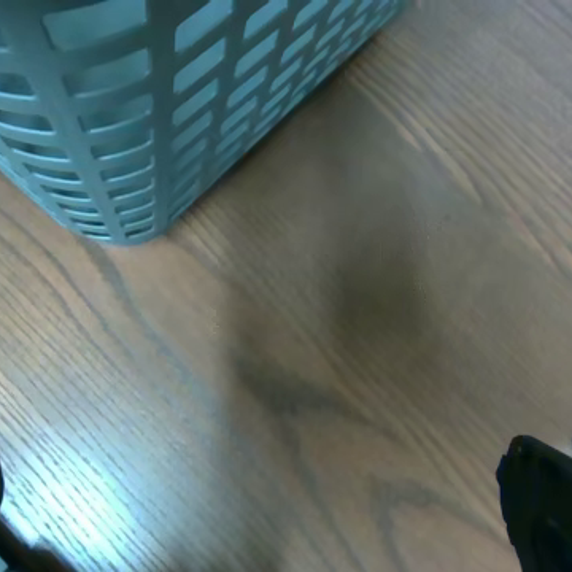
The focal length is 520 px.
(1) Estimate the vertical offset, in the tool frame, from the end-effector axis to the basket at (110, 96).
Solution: Up by 5.4 cm
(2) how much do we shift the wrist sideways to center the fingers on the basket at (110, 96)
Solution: Left by 4.4 cm
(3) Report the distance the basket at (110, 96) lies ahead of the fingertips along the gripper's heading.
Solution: 10.7 cm
